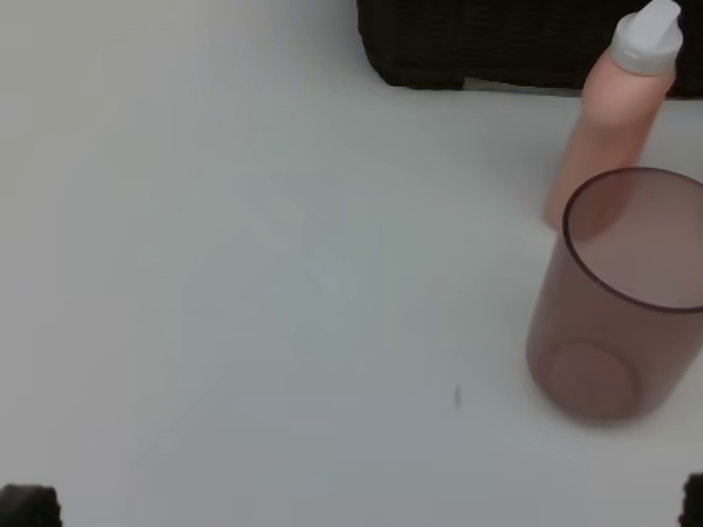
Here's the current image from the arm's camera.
pink bottle position in the image: [614, 109]
the point at [449, 13] depth: 18.7 in
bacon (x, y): Not in view
